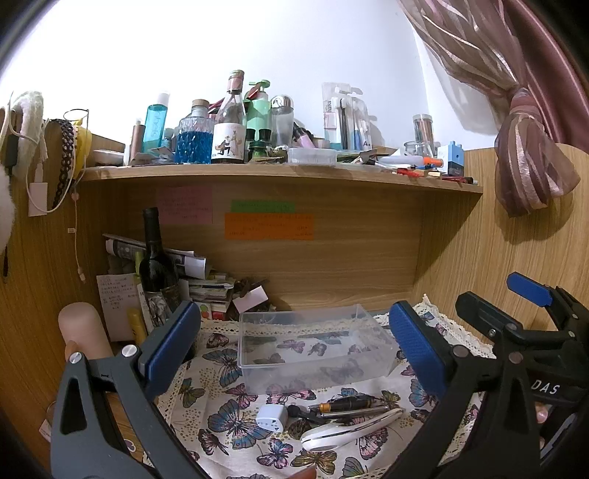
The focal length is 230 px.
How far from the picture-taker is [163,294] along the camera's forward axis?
0.316 m

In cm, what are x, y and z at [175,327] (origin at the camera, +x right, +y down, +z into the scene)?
(-5.1, 3.8, 8.1)

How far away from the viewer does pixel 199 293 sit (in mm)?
393

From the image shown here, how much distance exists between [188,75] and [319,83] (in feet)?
1.125

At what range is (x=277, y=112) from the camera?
0.371m

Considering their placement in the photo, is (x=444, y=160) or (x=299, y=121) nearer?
(x=444, y=160)

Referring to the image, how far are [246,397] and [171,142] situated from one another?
0.486m

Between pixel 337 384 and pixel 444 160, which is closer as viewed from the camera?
pixel 337 384

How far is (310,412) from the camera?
0.256 metres

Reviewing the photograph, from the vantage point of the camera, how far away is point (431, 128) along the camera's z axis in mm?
456

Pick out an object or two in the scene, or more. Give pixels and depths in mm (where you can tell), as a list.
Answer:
- clear plastic box [313,346]
- white plug adapter [271,418]: 222 mm
- shelf [280,173]: 287 mm
- butterfly cloth [228,424]: 226 mm
- pink cylinder [83,328]
- dark wine bottle [157,273]: 318 mm

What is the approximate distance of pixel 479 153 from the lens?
1.101ft

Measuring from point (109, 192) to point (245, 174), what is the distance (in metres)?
0.343

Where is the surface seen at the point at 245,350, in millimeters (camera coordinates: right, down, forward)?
(-98, 225, 406)

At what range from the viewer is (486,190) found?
33.3 cm

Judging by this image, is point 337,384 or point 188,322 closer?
point 188,322

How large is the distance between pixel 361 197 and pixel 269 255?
0.265m

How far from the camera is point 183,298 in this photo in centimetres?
37.9
